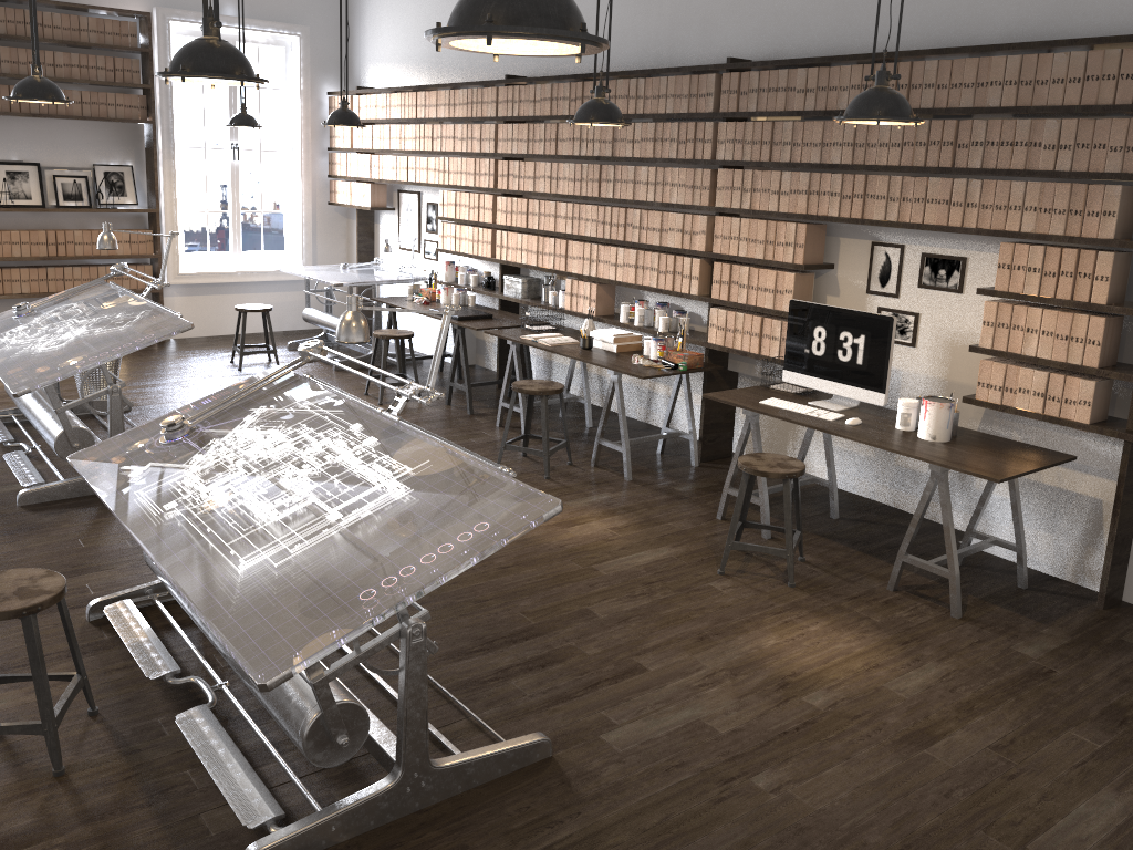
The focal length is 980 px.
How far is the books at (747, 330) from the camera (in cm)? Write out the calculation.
Edges: (748, 313), (745, 351)
Actual span ~ 22.9 cm
Span in the image = sqrt((748 - 745)**2 + (351 - 313)**2) = 38 px
Depth = focal length * actual span / span in the image = 980 * 22.9 / 38 = 590.6 cm
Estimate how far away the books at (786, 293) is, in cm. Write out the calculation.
Edges: (786, 271), (783, 311)
Actual span ~ 23.0 cm
Span in the image = sqrt((786 - 783)**2 + (311 - 271)**2) = 40 px
Depth = focal length * actual span / span in the image = 980 * 23.0 / 40 = 563.5 cm
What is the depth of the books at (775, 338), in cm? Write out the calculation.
Edges: (775, 318), (771, 357)
Actual span ~ 22.7 cm
Span in the image = sqrt((775 - 771)**2 + (357 - 318)**2) = 39 px
Depth = focal length * actual span / span in the image = 980 * 22.7 / 39 = 570.4 cm
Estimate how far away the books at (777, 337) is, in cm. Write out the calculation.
Edges: (780, 319), (774, 358)
Actual span ~ 22.2 cm
Span in the image = sqrt((780 - 774)**2 + (358 - 319)**2) = 39 px
Depth = focal length * actual span / span in the image = 980 * 22.2 / 39 = 557.8 cm
